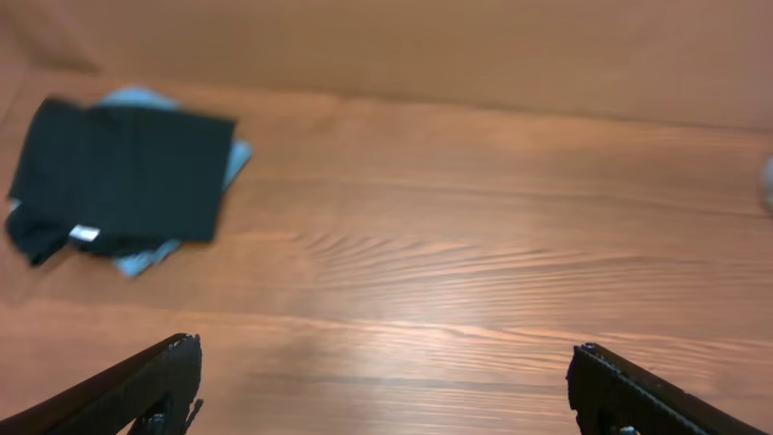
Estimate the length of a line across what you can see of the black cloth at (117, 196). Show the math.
Actual size ≈ 19.7 cm
Edges: (111, 255), (127, 107)
Apparent size = √((127 - 111)² + (255 - 107)²) = 149 px
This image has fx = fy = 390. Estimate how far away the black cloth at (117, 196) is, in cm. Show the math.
Depth = focal length × actual size / apparent size = 390 × 19.7 / 149 = 51.6 cm
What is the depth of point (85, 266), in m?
0.532
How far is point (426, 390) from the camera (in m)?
0.511
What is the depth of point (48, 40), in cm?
58.9
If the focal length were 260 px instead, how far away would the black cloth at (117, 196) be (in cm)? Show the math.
Depth = focal length × actual size / apparent size = 260 × 19.7 / 149 = 34.4 cm
